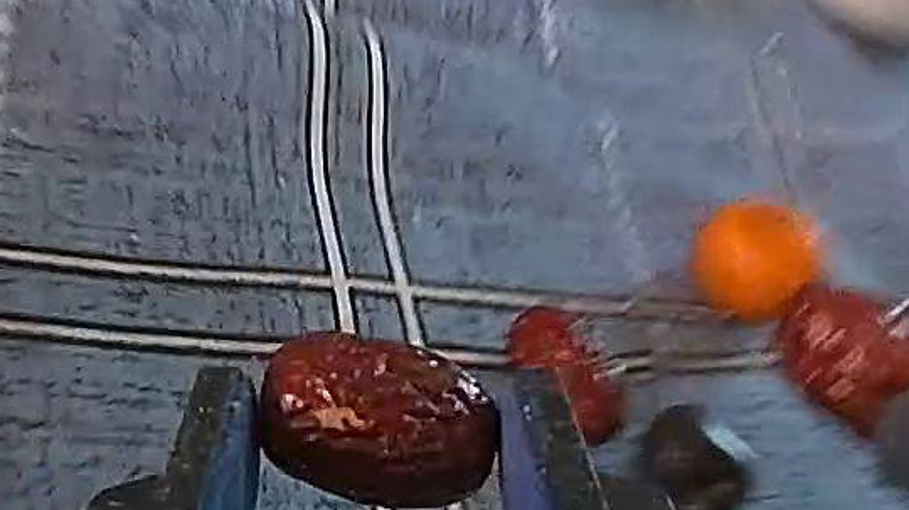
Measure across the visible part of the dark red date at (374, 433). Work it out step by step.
Physical size ≈ 2.0 cm
Endpoints: (359, 504), (396, 340)
Apparent size = √((396 - 359)² + (504 - 340)²) = 168 px
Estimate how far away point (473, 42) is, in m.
0.279
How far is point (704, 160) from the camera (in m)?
0.292
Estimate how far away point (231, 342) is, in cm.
19.1
